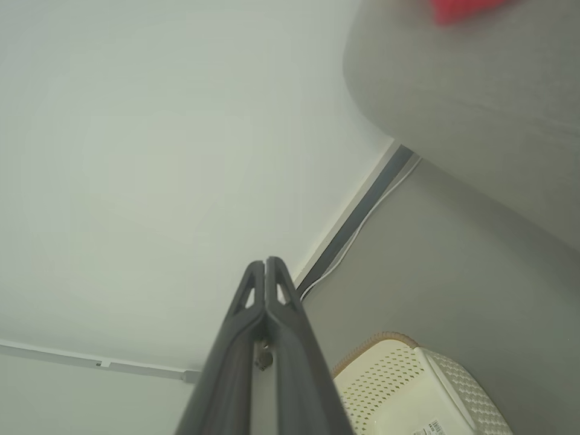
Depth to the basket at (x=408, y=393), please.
52.0 cm

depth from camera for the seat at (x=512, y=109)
20.1 cm

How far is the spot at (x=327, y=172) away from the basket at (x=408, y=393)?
49.0 cm

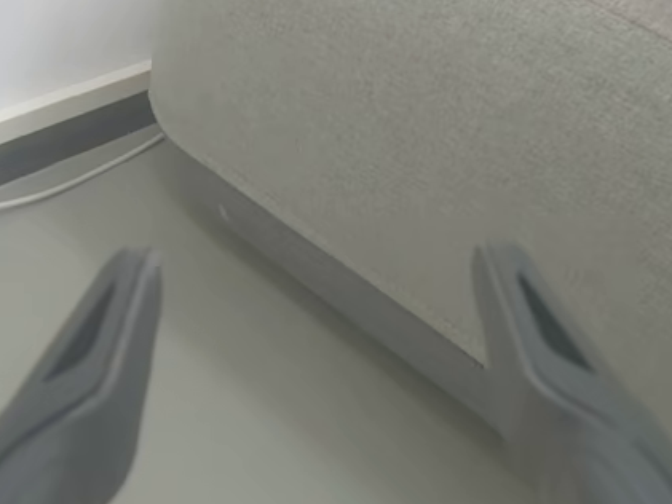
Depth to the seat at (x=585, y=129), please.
38.9 cm

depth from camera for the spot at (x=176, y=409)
55.8 cm

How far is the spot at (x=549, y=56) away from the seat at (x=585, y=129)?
4.2 cm

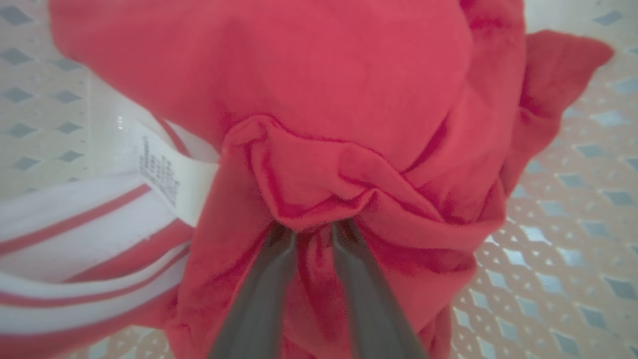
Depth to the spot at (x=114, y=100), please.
12.4 cm

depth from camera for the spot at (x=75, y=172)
12.1 cm

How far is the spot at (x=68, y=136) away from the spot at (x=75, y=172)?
1.9 cm

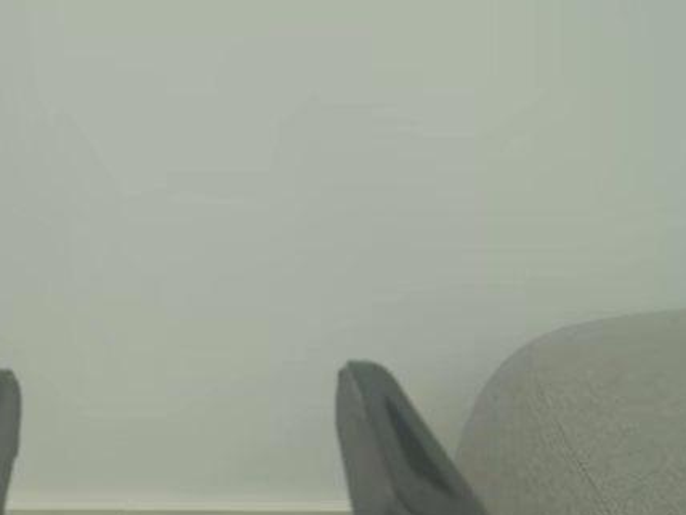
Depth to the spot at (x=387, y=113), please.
64.8 cm

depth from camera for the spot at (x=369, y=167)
66.6 cm

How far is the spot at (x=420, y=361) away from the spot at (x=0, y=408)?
66.6 cm

